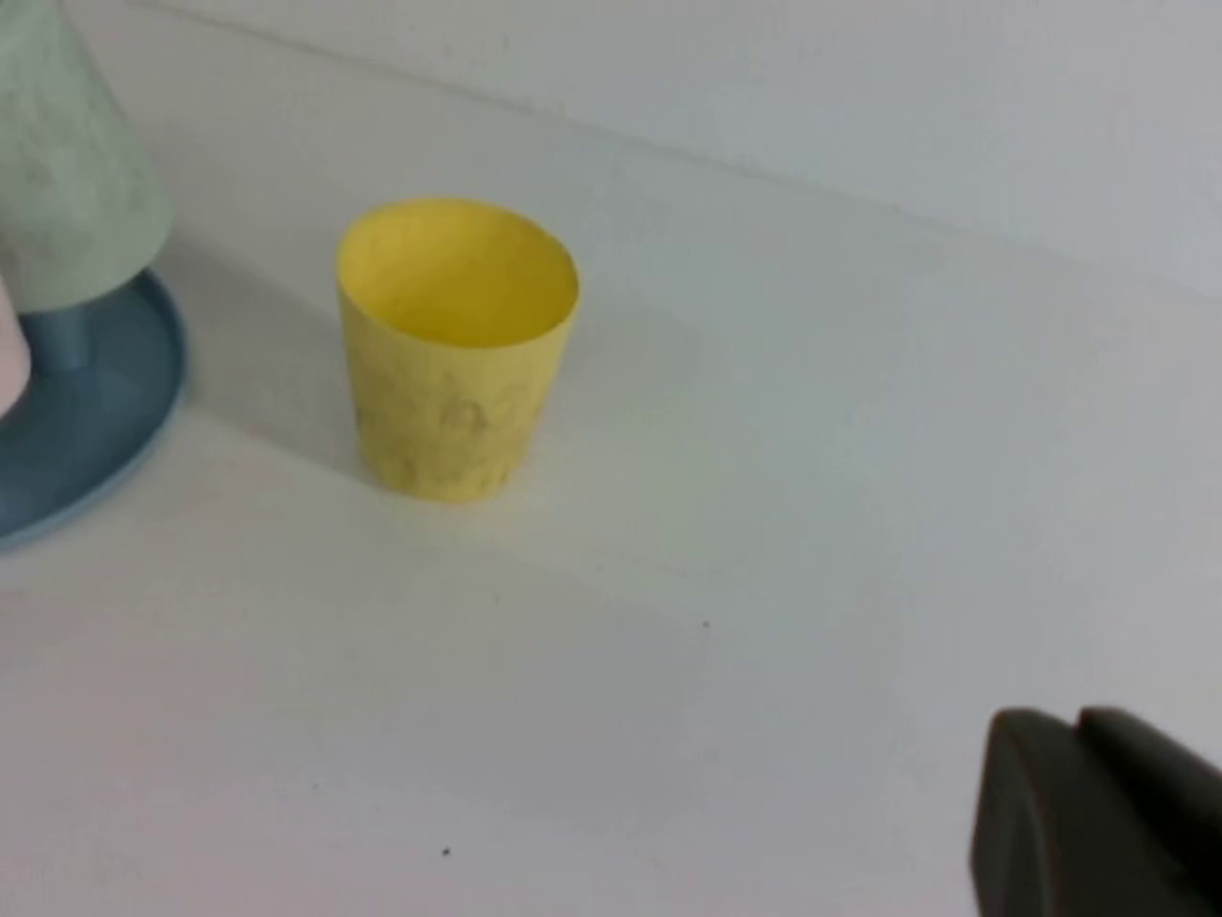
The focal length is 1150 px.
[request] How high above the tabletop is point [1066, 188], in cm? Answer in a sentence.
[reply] Its height is 3.4 cm.
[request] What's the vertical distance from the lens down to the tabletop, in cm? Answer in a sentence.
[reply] It's 31.0 cm up.
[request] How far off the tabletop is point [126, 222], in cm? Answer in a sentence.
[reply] It's 7.4 cm up.
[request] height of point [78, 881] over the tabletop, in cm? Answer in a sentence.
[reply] Its height is 0.0 cm.
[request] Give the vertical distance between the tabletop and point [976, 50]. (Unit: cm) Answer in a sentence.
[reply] It's 8.6 cm up.
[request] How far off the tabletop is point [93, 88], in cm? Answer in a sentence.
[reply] Its height is 11.5 cm.
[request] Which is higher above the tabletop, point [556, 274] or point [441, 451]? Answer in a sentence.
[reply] Point [556, 274] is higher.
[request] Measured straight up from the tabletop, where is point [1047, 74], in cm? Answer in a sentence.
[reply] It's 8.5 cm up.
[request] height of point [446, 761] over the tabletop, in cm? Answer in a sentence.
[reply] Its height is 0.0 cm.
